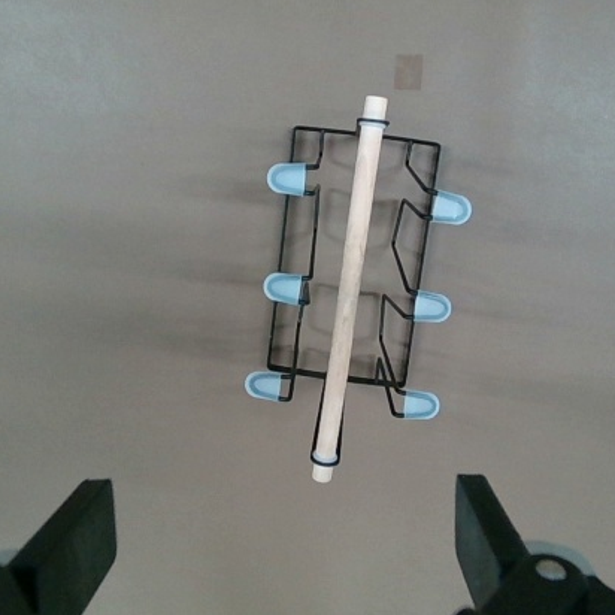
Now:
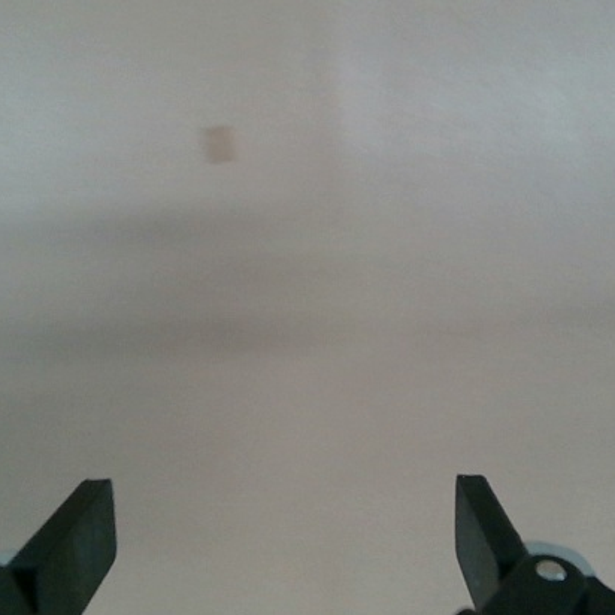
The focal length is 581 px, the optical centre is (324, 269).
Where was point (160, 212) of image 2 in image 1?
[339, 127]
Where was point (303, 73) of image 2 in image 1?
[502, 18]
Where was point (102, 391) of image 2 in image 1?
[243, 291]
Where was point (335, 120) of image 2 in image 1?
[522, 67]
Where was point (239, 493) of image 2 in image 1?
[352, 413]
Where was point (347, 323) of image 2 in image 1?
[492, 263]
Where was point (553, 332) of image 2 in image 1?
out of view
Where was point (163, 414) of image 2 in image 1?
[297, 323]
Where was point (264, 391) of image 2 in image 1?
[399, 317]
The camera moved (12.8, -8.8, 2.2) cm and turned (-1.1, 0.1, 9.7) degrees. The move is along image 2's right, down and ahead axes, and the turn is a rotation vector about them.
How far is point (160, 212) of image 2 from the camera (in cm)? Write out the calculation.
Match in image 1: (339, 127)
Lens distortion: small
Corrected for the turn = (339, 127) rotated by (1.1, -0.1, -9.7) degrees = (313, 115)
Shift in x = 313 - 160 = 153 px
Pixels from centre = 313 - 324 = -11 px
Depth = (focal length * move right - pixels from centre * move ahead) / shift = (581 * 12.8 - (-11) * 2.2) / 153 = (7436.8 - (-24.2)) / 153 = 7461 / 153 = 48.8 cm
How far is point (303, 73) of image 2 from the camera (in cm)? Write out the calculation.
Match in image 1: (502, 18)
Lens distortion: small
Corrected for the turn = (502, 18) rotated by (1.1, -0.1, -9.7) degrees = (456, -22)
Shift in x = 456 - 303 = 153 px
Pixels from centre = 456 - 324 = 132 px
Depth = (focal length * move right - pixels from centre * move ahead) / shift = (581 * 12.8 - 132 * 2.2) / 153 = (7436.8 - 290.4) / 153 = 7146.4 / 153 = 46.7 cm
